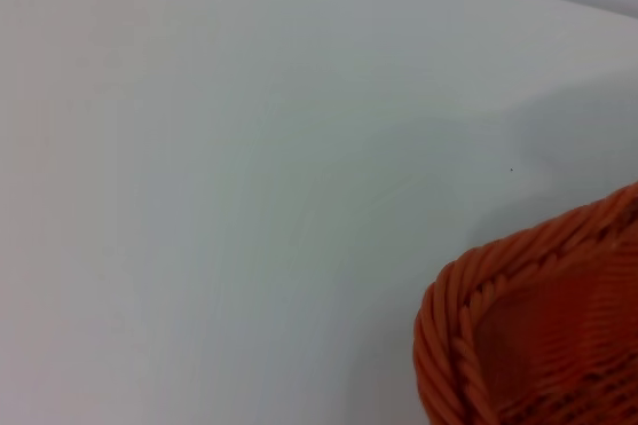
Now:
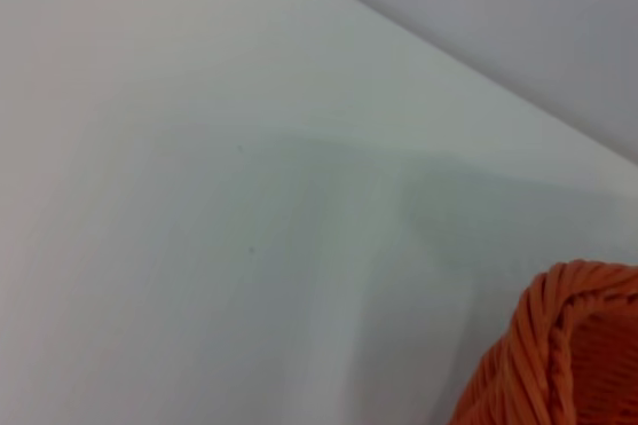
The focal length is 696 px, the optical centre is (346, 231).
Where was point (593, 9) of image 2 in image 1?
out of view
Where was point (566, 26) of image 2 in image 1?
out of view
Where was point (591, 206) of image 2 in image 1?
out of view
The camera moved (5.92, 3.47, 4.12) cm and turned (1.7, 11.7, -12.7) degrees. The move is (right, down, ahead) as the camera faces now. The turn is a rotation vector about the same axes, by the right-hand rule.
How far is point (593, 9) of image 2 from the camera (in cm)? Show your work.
Same point in image 1: out of view, so can't triangulate
Depth by eye ≈ 37.1 cm
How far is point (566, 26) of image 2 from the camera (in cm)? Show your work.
Same point in image 1: out of view, so can't triangulate
Depth by eye ≈ 38.1 cm
